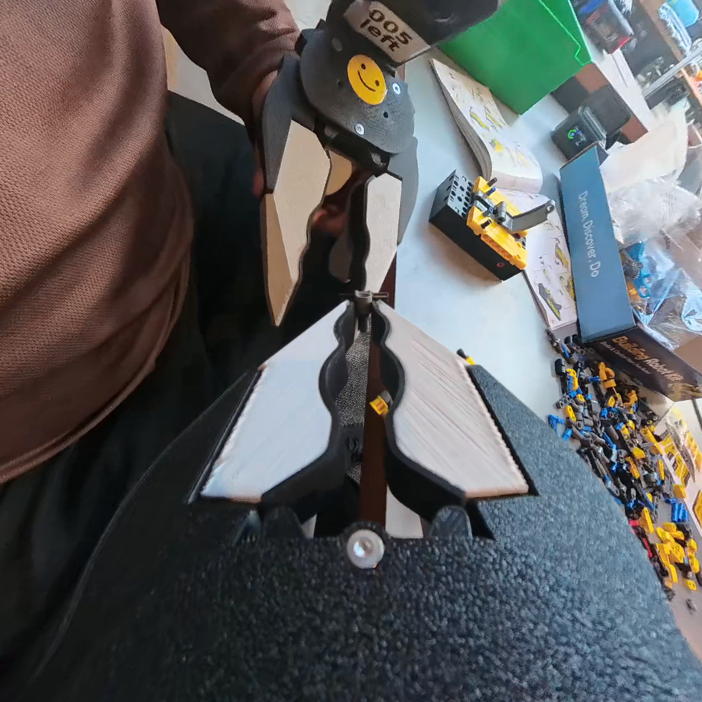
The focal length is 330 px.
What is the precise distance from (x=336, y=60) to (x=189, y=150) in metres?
0.201

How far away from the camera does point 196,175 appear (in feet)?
1.008

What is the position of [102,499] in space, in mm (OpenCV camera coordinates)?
(-142, 85, 203)

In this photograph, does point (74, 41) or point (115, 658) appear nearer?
point (115, 658)

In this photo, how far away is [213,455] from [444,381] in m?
0.060

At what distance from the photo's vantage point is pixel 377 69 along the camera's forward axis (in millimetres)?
180

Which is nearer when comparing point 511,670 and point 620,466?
point 511,670

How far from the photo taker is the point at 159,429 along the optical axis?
0.752ft

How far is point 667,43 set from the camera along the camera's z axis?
224.7 cm

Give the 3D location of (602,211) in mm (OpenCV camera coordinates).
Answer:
(326, -180, 401)

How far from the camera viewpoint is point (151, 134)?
180 mm

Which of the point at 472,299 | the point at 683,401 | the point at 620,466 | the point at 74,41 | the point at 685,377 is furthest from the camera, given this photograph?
the point at 683,401

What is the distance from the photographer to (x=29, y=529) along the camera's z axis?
187mm

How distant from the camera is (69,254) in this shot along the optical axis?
150 millimetres

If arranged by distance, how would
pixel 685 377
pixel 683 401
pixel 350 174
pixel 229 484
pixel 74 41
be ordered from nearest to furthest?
pixel 229 484, pixel 74 41, pixel 350 174, pixel 685 377, pixel 683 401

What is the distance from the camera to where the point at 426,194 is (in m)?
0.310

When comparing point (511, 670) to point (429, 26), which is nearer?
point (511, 670)

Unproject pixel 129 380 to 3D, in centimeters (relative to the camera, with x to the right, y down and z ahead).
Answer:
(-14.6, 1.8, 22.8)

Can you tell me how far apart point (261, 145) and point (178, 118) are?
0.738ft

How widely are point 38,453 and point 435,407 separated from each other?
0.221 metres

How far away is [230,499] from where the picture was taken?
0.065 metres

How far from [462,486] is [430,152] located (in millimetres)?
364

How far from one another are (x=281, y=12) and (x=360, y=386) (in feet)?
0.848
